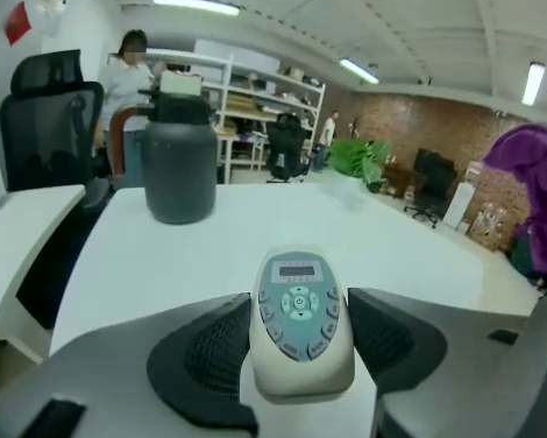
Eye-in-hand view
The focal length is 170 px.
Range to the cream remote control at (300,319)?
It's roughly 8 cm from the lens.
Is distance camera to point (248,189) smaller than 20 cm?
No
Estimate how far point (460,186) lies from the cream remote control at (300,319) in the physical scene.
It comes to 381 cm.
